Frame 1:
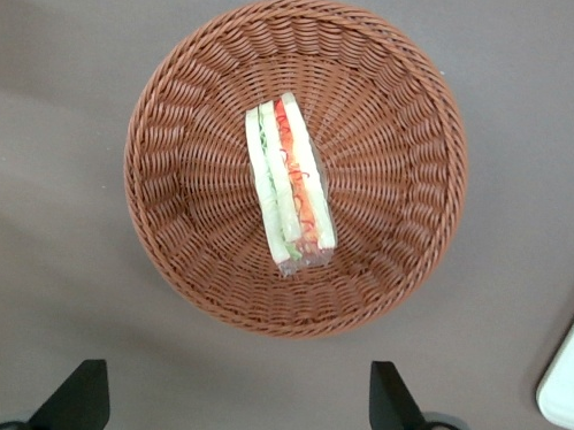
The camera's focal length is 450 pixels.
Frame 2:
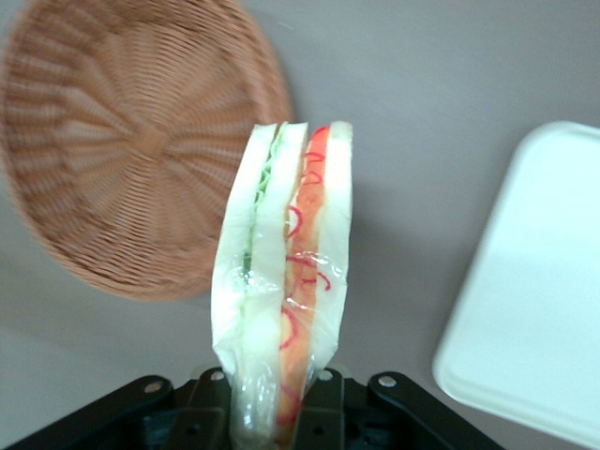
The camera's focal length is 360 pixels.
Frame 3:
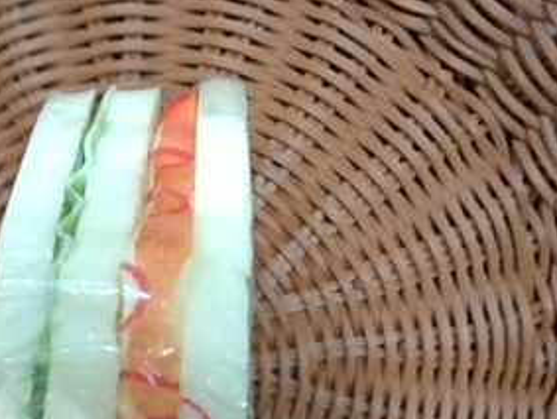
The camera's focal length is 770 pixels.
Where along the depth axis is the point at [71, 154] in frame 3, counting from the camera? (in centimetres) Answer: 15.2
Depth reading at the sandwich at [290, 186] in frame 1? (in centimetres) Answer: 33.8
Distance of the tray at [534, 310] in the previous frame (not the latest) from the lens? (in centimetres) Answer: 32.8
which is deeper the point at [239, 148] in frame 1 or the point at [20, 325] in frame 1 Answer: point at [20, 325] in frame 1
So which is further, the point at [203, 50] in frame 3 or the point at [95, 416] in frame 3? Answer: point at [203, 50] in frame 3
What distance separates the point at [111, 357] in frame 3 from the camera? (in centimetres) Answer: 12.3
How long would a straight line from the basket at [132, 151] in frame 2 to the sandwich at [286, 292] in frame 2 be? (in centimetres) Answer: 31.7
